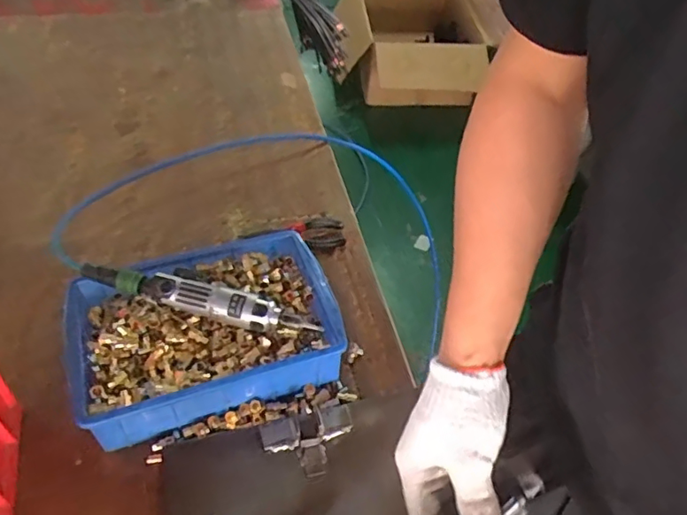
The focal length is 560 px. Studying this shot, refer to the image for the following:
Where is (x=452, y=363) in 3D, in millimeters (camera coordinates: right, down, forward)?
(84, 82, 432)

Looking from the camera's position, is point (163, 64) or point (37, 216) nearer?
point (37, 216)

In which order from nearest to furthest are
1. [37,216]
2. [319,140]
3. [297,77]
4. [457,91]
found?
[37,216] < [319,140] < [297,77] < [457,91]

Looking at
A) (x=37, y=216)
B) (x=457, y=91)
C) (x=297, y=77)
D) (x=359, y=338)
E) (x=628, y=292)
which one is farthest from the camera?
(x=457, y=91)

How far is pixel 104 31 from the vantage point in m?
1.301

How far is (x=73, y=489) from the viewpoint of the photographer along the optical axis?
0.593m

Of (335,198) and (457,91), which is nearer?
(335,198)

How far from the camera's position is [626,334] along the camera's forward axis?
299mm

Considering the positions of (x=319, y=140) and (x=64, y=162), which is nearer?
(x=64, y=162)

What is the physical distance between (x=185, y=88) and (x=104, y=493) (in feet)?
2.670

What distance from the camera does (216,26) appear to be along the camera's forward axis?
1.372 m

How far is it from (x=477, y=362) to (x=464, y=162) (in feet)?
0.533

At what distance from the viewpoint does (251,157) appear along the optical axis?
98.3 centimetres

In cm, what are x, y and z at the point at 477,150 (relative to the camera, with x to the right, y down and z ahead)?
(10.7, -8.5, 44.8)

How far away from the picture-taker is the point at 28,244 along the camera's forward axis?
2.701 feet

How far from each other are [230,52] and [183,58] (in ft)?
0.391

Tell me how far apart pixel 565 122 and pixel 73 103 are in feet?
3.032

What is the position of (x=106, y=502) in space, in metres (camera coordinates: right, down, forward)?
(-0.248, 0.256, 0.584)

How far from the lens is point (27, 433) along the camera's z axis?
2.062 ft

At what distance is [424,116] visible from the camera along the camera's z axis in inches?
92.54

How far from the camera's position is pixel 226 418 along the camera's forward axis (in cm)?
62.7

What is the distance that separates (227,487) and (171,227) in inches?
16.12

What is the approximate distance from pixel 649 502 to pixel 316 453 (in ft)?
1.125
